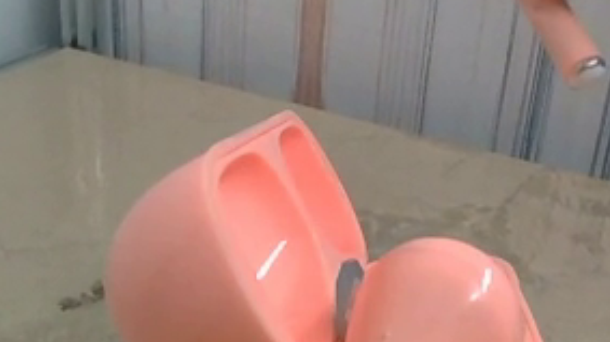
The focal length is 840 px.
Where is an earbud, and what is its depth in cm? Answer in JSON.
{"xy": [434, 334], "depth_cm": 6.7}
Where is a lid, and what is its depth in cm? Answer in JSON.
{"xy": [233, 250], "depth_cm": 6.6}
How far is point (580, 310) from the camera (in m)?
0.529
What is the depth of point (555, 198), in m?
0.660
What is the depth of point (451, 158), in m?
0.703
